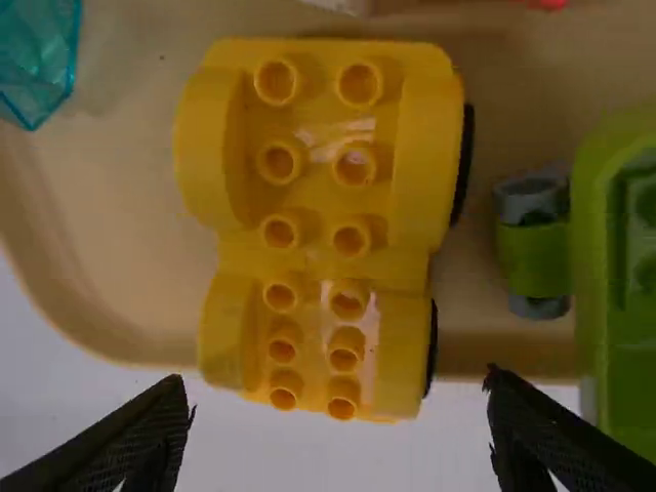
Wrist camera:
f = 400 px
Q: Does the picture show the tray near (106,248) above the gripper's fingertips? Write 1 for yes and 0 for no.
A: 1
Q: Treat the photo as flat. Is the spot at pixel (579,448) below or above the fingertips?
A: below
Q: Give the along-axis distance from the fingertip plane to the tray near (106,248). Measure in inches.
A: 2.0 inches
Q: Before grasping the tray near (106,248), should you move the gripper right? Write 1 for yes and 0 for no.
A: 0
